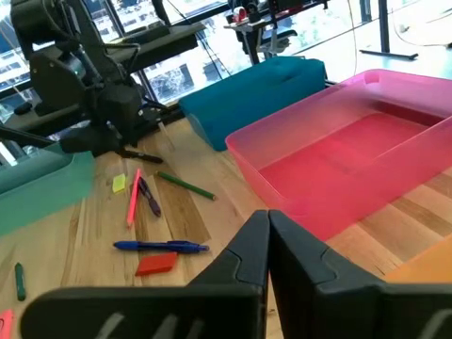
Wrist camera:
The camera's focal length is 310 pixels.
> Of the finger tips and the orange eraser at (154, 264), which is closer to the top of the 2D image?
the finger tips
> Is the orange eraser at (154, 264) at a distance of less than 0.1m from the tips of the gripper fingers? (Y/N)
N
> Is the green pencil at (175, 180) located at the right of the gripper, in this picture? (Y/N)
N
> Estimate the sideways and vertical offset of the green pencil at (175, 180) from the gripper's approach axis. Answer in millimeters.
left 117; down 131
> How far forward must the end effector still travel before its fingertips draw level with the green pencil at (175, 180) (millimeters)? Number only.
357
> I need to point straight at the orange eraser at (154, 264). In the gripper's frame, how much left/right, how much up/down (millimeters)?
left 108; down 163
